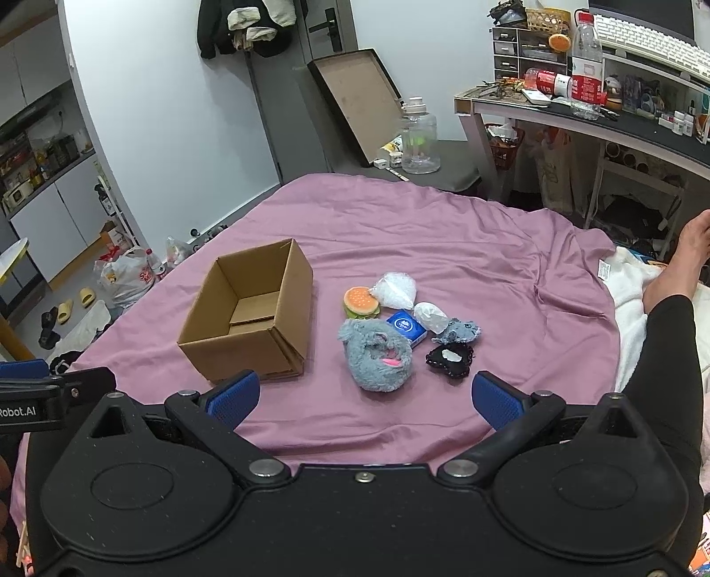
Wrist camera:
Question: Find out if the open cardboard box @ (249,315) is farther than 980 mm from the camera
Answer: no

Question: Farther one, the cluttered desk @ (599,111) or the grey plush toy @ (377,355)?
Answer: My answer is the cluttered desk.

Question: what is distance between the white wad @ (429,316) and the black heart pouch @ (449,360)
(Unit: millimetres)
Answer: The distance is about 67 mm.

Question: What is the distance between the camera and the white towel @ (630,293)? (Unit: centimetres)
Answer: The depth is 43.6 cm.

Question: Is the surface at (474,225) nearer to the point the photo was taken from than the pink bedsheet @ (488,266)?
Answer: no

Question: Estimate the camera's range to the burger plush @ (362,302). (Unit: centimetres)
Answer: Its depth is about 48.1 cm.

